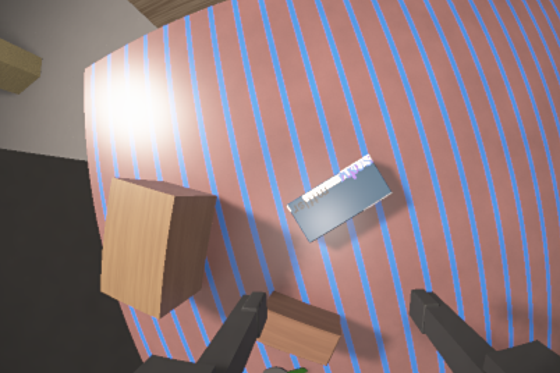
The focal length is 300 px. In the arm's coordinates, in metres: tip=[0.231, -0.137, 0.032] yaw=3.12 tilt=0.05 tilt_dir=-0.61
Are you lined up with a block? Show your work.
Block: pixel (301, 329)
Going straight down, the gripper lands at: (337, 263)
Gap right in the image ≈ -0.026 m
Gap up in the image ≈ -0.040 m
Image right, in the arm's axes = (cos(yaw), sin(yaw)) = (cos(3.12), sin(3.12)) = (-1.000, 0.022)
Image up, in the arm's axes = (-sin(yaw), cos(yaw)) = (-0.022, -1.000)
Move = gap right * image right + gap up * image up = -0.026 * (-1.000, 0.022) + (-0.040) * (-0.022, -1.000) = (0.027, 0.039) m
Target = tip + move = (0.231, -0.137) + (0.027, 0.039) = (0.258, -0.098) m
Distance to move = sqrt(0.027^2 + 0.039^2) = 0.047 m
Lined up (within 0.02 m)? 0.047 >= 0.02, so no
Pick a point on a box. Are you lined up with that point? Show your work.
Box: pixel (339, 198)
Going straight down, the gripper lands at: (337, 263)
Gap right in the image ≈ 0.001 m
Gap up in the image ≈ 0.055 m
Image right, in the arm's axes = (cos(yaw), sin(yaw)) = (cos(3.12), sin(3.12)) = (-1.000, 0.022)
Image up, in the arm's axes = (-sin(yaw), cos(yaw)) = (-0.022, -1.000)
Move = gap right * image right + gap up * image up = 0.001 * (-1.000, 0.022) + 0.055 * (-0.022, -1.000) = (-0.002, -0.055) m
Target = tip + move = (0.231, -0.137) + (-0.002, -0.055) = (0.229, -0.192) m
Distance to move = sqrt((-0.002)^2 + (-0.055)^2) = 0.055 m
Lined up (within 0.02 m)? 0.055 >= 0.02, so no
